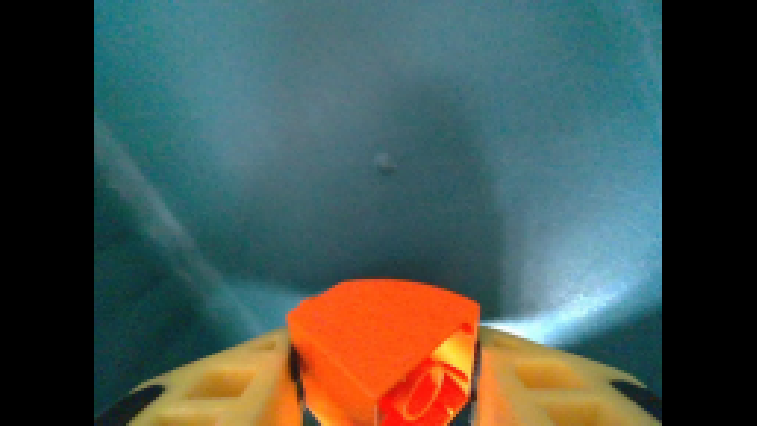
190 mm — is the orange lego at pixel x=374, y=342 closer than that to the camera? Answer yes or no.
yes
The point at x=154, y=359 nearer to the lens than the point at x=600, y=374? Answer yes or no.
no
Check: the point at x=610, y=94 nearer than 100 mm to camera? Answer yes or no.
yes
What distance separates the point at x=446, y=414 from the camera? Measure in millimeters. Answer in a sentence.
The depth is 85 mm.
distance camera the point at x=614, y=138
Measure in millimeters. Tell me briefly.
Around 82 mm.
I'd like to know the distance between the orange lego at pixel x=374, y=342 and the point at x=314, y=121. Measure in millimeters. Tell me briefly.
Best guess: 56 mm.
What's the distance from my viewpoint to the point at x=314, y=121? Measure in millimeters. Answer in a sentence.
I'd estimate 90 mm.
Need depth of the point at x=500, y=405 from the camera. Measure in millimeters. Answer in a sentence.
It's roughly 64 mm from the lens.
